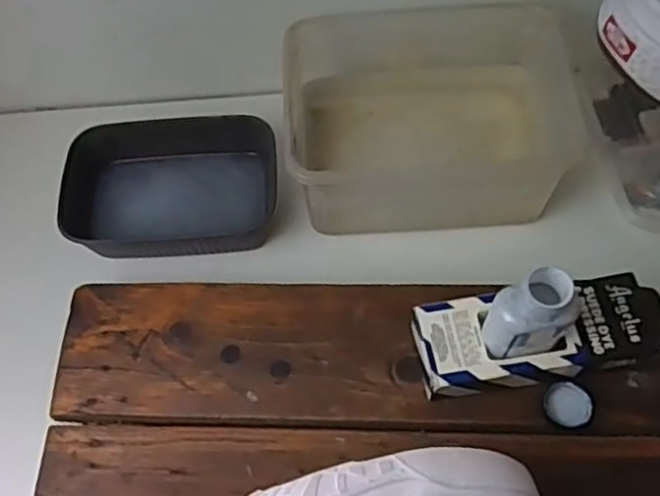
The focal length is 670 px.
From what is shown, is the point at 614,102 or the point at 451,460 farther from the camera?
the point at 614,102

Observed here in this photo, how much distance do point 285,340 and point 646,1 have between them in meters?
0.311

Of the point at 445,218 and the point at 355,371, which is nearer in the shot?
the point at 355,371

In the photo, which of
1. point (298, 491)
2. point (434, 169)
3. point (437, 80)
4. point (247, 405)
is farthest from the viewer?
point (437, 80)

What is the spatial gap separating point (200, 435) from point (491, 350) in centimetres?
19.4

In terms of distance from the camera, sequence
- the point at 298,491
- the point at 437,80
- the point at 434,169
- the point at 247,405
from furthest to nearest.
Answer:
the point at 437,80, the point at 434,169, the point at 247,405, the point at 298,491

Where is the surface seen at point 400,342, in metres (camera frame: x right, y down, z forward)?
(0.048, 0.064, 0.459)

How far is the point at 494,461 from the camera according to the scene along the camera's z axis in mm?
322

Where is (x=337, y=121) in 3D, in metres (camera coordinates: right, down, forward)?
(0.006, -0.108, 0.574)

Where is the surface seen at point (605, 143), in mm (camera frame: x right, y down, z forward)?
(218, -83, 542)

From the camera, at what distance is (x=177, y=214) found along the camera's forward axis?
0.550 meters

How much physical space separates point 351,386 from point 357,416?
21 mm

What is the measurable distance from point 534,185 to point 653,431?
18.6 centimetres

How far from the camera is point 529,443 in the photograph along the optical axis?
426 millimetres

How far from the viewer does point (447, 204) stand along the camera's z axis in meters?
0.523

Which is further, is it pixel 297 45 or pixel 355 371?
pixel 297 45

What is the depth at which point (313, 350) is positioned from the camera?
0.458 metres

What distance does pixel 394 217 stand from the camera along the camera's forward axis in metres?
0.525

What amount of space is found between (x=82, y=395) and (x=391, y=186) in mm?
267

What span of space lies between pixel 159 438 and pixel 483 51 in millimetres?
390

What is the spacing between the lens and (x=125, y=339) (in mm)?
469

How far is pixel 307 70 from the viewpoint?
0.557 meters

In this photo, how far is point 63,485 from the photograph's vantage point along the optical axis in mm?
425
